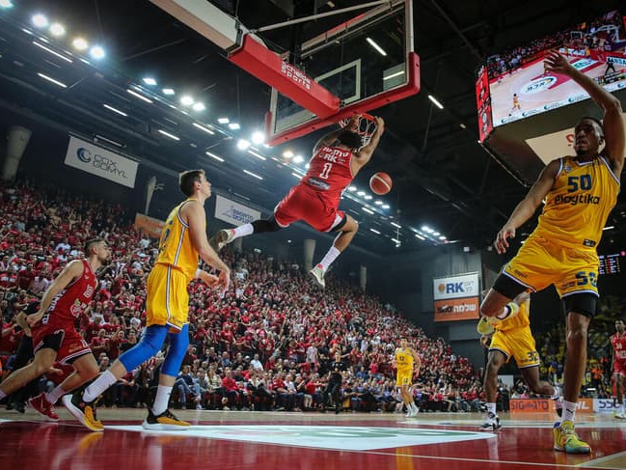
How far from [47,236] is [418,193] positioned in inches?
583

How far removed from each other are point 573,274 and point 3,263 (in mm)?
10944

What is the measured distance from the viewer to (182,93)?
42.6 ft

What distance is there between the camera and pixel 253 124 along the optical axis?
14.0 meters

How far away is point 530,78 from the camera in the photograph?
24.7 feet

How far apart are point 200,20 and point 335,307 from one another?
16120 mm

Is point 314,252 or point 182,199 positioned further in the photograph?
point 314,252

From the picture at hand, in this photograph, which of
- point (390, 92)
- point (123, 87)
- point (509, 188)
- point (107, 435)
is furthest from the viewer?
point (509, 188)

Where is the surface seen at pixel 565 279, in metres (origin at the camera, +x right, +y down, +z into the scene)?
(1.65, 0.29, 2.92)

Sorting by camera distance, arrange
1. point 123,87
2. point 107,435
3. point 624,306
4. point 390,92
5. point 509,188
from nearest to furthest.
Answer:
point 107,435 < point 390,92 < point 123,87 < point 509,188 < point 624,306

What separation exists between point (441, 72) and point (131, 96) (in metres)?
8.82

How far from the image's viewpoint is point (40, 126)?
1579cm

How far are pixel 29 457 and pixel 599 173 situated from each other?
11.7 ft

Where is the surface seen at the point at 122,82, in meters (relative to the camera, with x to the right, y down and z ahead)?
(-5.01, -4.02, 12.07)

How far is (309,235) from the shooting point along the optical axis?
24447 mm

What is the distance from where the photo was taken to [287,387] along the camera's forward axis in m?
12.0

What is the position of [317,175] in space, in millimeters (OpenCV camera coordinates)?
(49, -591, 4484)

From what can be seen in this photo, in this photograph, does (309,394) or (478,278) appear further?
(478,278)

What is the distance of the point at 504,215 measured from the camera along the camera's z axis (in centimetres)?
2164

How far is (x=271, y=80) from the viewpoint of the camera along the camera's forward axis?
605 cm

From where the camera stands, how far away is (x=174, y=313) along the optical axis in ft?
11.3

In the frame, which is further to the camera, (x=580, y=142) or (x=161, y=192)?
(x=161, y=192)

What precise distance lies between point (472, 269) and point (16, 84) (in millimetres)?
21759
